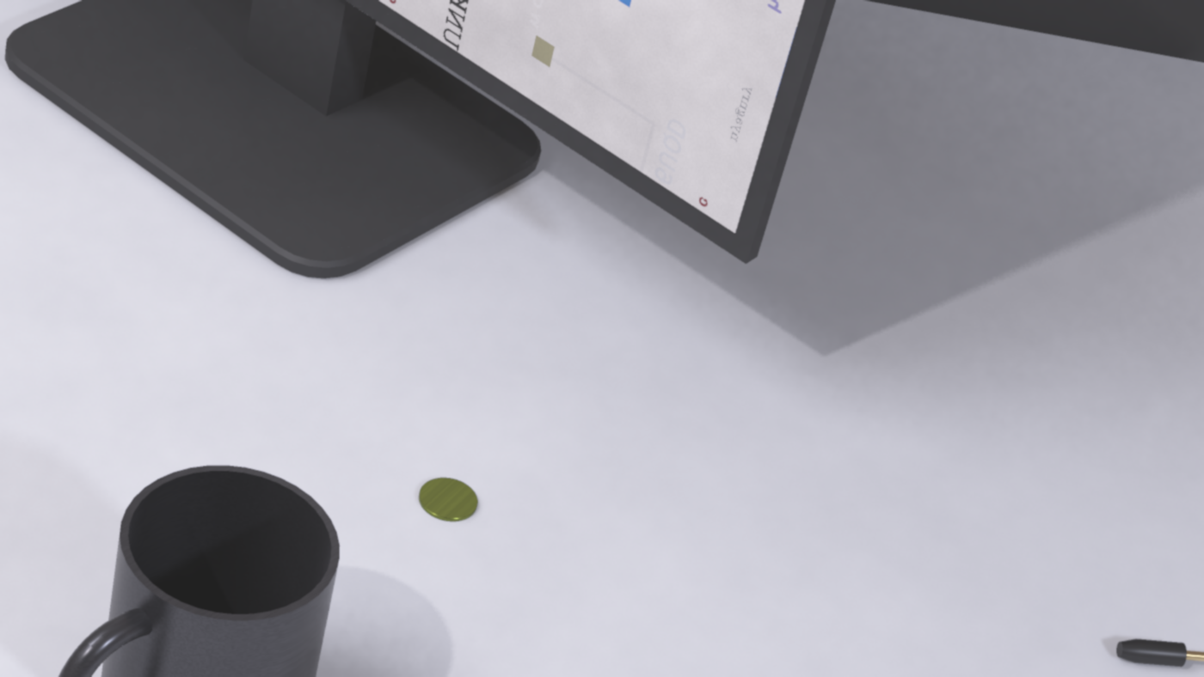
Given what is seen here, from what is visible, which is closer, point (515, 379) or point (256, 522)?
point (256, 522)

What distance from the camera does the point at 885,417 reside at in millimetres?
1213

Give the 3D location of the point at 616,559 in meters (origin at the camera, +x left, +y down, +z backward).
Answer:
(-0.006, 0.090, -1.107)

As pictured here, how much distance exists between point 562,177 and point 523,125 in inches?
1.32

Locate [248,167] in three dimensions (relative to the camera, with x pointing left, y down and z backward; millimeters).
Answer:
(161, -78, -1240)

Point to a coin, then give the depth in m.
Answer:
(448,499), 1.111 m

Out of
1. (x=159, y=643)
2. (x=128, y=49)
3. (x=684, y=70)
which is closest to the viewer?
(x=159, y=643)

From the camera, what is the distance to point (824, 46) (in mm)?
1440

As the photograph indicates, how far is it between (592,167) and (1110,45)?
0.351m

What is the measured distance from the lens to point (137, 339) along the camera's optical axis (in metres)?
1.150

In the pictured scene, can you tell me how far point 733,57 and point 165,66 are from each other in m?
0.323

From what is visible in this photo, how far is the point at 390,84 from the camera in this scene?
1314mm

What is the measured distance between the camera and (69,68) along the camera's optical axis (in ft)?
4.169

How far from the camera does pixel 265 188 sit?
1.231 metres

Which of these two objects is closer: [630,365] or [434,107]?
[630,365]

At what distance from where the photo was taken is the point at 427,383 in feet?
3.827

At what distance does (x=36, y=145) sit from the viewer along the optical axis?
4.059 ft

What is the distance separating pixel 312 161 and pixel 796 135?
0.853 feet
